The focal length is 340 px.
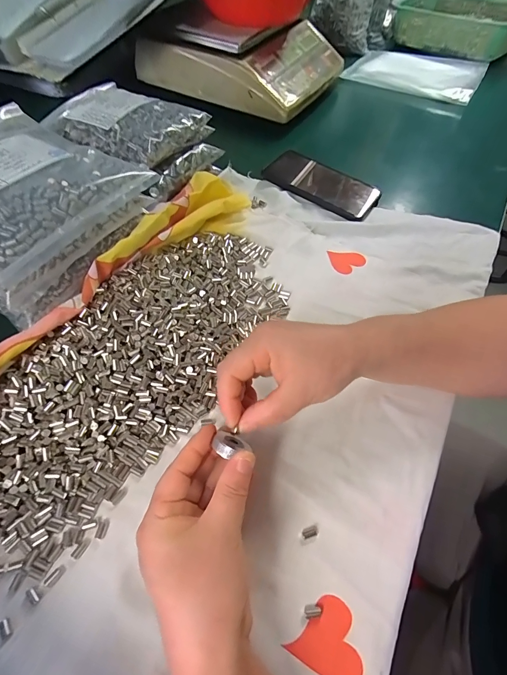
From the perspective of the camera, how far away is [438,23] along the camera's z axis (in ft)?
2.471

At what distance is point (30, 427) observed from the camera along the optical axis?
0.275 m

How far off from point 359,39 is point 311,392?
93.5 cm

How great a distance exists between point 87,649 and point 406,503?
0.799ft

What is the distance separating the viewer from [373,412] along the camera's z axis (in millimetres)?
308

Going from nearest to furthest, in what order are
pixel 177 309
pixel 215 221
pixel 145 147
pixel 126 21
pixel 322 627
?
pixel 322 627 → pixel 177 309 → pixel 145 147 → pixel 215 221 → pixel 126 21

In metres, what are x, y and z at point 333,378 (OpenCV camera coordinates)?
(0.055, 0.028, 0.232)

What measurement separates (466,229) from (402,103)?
403 mm

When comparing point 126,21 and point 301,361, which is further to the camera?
point 126,21

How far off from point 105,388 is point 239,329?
0.137 metres

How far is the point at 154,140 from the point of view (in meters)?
0.387

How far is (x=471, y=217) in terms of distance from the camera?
1.505ft

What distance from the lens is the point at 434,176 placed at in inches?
20.82

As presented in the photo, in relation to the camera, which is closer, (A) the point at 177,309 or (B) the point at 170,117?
(A) the point at 177,309

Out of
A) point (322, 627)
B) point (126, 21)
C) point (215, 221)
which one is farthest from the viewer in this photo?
point (126, 21)

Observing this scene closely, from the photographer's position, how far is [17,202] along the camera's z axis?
0.294 meters

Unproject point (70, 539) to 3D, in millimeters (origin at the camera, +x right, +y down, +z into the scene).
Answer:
(-135, 149, 249)

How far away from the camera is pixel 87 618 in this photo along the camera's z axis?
0.225 m

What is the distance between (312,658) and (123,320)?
0.301 m

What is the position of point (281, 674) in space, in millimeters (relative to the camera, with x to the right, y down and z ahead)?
(18, 212, 212)

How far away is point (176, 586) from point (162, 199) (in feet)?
1.284

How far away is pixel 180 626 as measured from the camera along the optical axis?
0.173 metres
